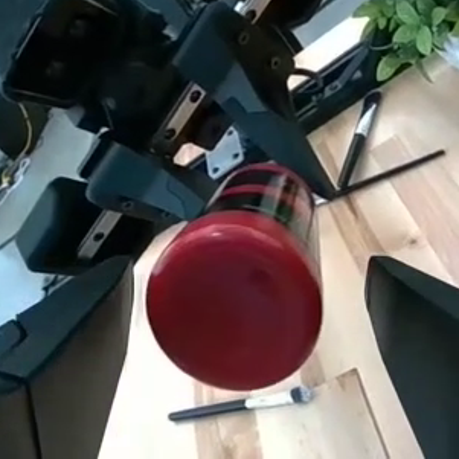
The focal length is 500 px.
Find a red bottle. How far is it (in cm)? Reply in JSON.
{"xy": [235, 281], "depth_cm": 8.9}
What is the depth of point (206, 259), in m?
0.089
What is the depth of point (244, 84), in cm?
17.9
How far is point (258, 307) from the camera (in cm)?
9.0
